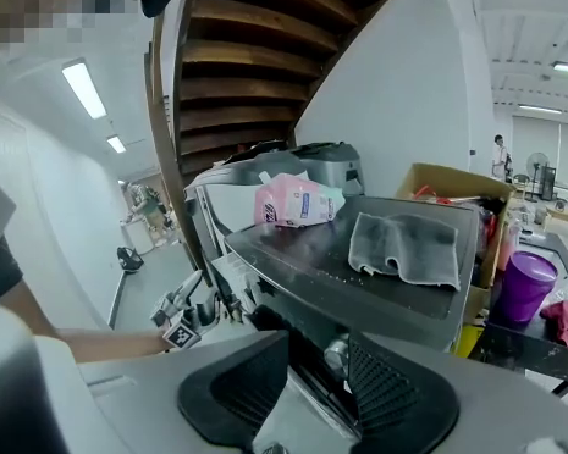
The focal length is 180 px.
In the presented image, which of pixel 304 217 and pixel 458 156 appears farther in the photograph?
pixel 458 156

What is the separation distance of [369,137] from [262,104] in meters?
1.027

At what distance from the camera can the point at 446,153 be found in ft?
3.184

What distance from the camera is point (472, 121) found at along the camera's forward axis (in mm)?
772

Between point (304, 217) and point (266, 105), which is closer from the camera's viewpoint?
point (304, 217)

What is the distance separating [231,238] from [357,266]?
0.398m

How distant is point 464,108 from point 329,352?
1.570m

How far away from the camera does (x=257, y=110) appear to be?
1.618 m

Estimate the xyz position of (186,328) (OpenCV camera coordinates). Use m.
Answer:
(-0.240, 0.232, 0.387)

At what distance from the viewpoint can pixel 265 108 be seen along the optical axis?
1656 millimetres

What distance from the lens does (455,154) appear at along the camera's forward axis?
92.8 cm

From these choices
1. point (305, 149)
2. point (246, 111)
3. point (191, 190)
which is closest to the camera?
point (191, 190)

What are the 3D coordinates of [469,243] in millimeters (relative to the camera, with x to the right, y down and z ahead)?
(345, 24, 240)

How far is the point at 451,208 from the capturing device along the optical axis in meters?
0.406

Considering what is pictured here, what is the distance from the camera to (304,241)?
425 millimetres

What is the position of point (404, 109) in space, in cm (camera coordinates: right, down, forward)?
(84.3, -90.4, 106.7)

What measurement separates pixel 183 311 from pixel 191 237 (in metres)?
1.478

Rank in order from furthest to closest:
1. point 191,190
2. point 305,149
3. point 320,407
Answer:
point 305,149, point 191,190, point 320,407

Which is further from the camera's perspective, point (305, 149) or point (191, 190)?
point (305, 149)

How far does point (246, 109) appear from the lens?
156.0cm

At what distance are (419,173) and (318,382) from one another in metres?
1.068

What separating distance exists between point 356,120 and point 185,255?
313.8 centimetres

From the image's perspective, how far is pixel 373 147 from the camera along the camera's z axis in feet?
4.534
